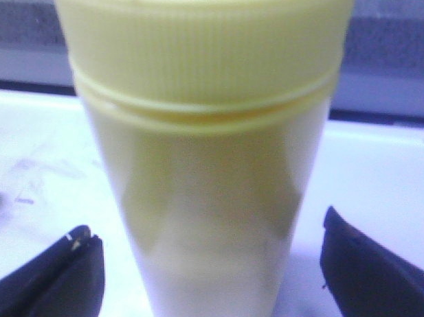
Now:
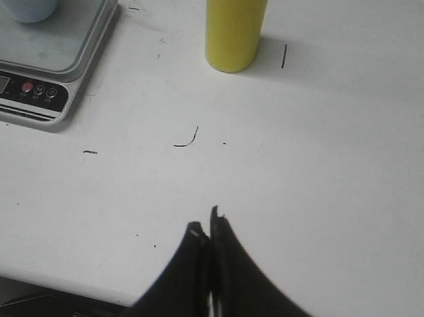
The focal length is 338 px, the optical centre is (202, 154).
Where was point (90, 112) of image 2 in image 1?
out of view
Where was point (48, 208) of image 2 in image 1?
out of view
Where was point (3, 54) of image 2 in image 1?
out of view
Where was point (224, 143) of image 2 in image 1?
out of view
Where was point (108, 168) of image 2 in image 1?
out of view
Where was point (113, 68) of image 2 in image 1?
out of view
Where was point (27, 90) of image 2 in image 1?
out of view
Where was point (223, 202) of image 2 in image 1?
out of view
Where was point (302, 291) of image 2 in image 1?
out of view
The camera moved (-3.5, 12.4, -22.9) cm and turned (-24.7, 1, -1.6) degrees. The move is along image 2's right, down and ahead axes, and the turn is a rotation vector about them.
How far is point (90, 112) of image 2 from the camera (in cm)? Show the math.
Match in image 1: out of view, so can't triangulate
Estimated depth ≈ 39.2 cm
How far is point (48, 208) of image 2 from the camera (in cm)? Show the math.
Match in image 1: out of view, so can't triangulate
Estimated depth ≈ 34.6 cm
